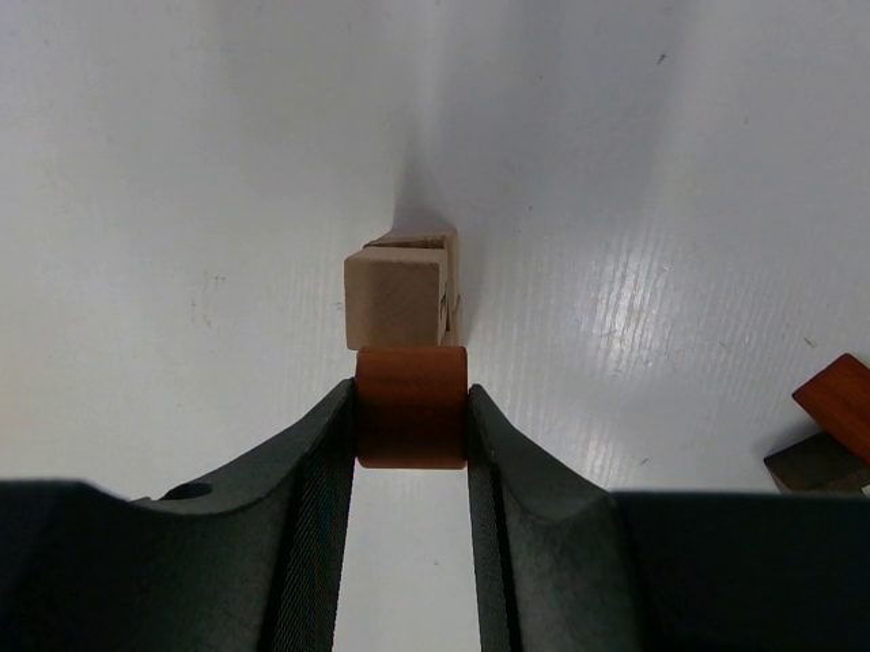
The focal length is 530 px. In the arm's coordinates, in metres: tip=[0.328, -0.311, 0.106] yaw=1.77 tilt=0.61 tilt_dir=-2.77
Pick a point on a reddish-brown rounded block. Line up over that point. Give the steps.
Reddish-brown rounded block: at (412, 390)
Where the gripper would land: (411, 392)
Error right in the picture ≈ 0.002 m
Error up in the picture ≈ 0.003 m
Picture right, in the arm's axes = (cos(yaw), sin(yaw)) = (cos(1.77), sin(1.77)) = (-0.198, 0.980)
Picture up, in the arm's axes = (-sin(yaw), cos(yaw)) = (-0.980, -0.198)
Move = error right × picture right + error up × picture up = 0.002 × (-0.198, 0.980) + 0.003 × (-0.980, -0.198) = (-0.003, 0.001) m
Target = tip + move = (0.328, -0.311) + (-0.003, 0.001) = (0.325, -0.310) m
Distance to move = √((-0.003)² + 0.001²) = 0.003 m
Lined up already (within 0.02 m)? 0.003 < 0.02, so yes
